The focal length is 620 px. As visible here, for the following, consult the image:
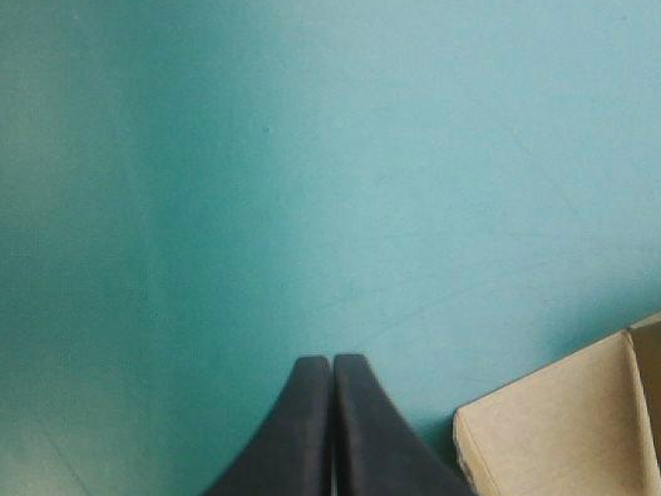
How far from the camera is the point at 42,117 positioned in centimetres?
33.5

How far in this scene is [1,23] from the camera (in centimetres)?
34.8

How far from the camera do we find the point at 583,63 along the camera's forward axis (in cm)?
35.9

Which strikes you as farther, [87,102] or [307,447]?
[87,102]

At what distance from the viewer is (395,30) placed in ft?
1.185

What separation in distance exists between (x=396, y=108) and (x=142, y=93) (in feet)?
0.466

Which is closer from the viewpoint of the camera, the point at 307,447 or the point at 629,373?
the point at 307,447

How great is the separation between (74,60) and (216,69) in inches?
3.05

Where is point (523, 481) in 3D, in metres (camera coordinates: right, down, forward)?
(0.091, 0.110, 0.297)

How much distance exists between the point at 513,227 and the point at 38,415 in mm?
258

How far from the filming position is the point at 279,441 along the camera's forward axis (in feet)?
0.282

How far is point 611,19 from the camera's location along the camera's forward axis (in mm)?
366

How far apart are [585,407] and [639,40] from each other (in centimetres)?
21.4

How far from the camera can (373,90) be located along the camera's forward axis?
13.82 inches

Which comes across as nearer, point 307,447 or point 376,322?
point 307,447

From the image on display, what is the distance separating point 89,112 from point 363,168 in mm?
152

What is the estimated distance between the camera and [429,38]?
0.361 metres

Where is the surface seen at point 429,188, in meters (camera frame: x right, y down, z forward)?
(0.054, -0.033, 0.339)

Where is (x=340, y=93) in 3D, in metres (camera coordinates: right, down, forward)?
(0.006, -0.088, 0.349)

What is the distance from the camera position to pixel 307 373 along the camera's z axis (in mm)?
107

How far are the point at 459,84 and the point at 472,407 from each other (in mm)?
179
